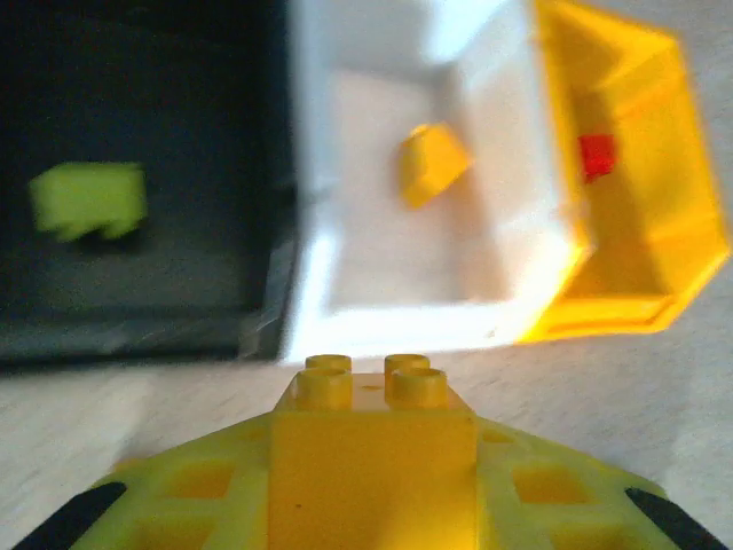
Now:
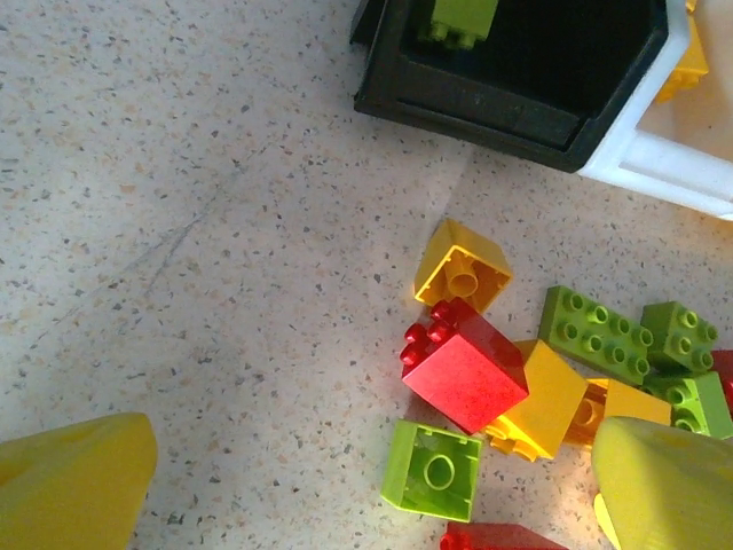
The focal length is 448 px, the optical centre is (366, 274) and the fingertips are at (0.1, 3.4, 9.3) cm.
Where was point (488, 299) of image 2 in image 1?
out of view
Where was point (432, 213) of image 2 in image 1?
[115, 442]
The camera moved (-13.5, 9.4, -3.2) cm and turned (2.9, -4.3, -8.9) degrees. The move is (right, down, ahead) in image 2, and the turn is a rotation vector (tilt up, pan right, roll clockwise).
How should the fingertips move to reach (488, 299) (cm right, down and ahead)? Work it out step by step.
Same point in image 1: out of view, so can't triangulate
Depth by eye ≈ 19.9 cm
Right of the camera = (x − centre x) × depth / focal length = (488 − 366) × 19.9 / 448 = 5.4 cm
Down from the camera = (y − centre y) × depth / focal length = (299 − 274) × 19.9 / 448 = 1.1 cm
From the fingertips = (right, down, depth) − fingertips = (5.4, 1.1, 19.9) − (0.1, 3.4, 9.3) = (5.3, -2.3, 10.6) cm
If I closed now, would that point be between the fingertips? no
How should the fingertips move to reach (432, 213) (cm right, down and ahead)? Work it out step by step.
Same point in image 1: (115, 442)
Lens distortion: small
Corrected for the turn = (115, 442) rotated by (-2.9, 4.3, 8.9) degrees = (130, 423)
Parallax in x = 130 − 432 = -302 px
Pixels from centre = 130 − 366 = -236 px
Depth = (focal length × move right − pixels from centre × move ahead) / parallax = (448 × (-13.5) − (-236) × (-3.2)) / (-302) = (-6048 − 755.2) / (-302) = -6803.2 / (-302) = 22.5 cm
Right of the camera = (x − centre x) × depth / focal length = (432 − 366) × 22.5 / 448 = 3.3 cm
Down from the camera = (y − centre y) × depth / focal length = (213 − 274) × 22.5 / 448 = -3.1 cm
From the fingertips = (right, down, depth) − fingertips = (3.3, -3.1, 22.5) − (0.1, 3.4, 9.3) = (3.2, -6.5, 13.2) cm
If I closed now, would that point be between the fingertips? no
